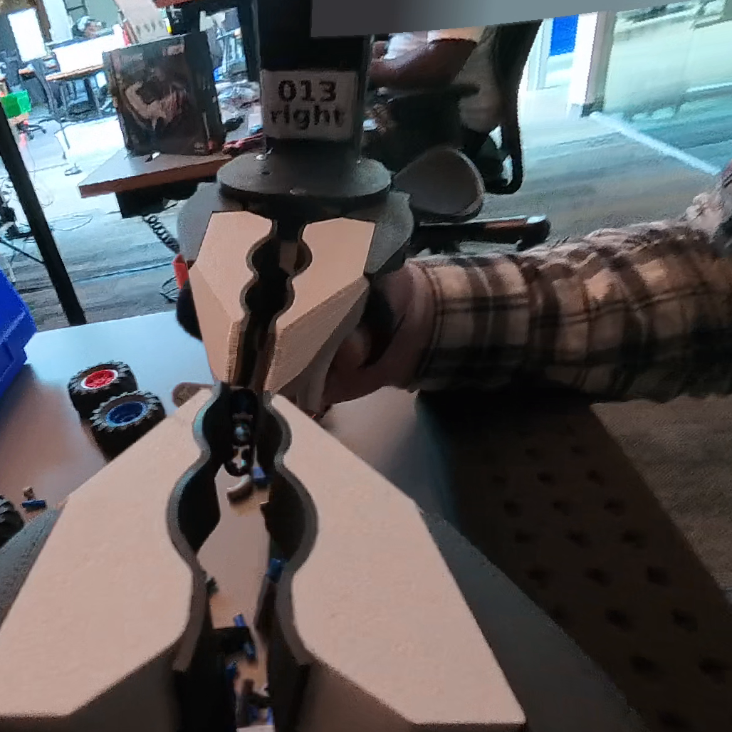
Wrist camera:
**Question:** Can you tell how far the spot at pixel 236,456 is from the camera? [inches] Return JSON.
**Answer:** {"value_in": 5.4}

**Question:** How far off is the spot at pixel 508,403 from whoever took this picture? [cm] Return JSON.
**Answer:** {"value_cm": 38.3}

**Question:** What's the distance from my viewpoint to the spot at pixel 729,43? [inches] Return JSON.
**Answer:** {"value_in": 160.3}

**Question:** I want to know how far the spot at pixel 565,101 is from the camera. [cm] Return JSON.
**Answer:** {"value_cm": 453.3}

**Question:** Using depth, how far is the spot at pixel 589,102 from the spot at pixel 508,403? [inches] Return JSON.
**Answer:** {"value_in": 166.2}

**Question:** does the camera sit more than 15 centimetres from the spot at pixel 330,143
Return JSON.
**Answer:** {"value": true}

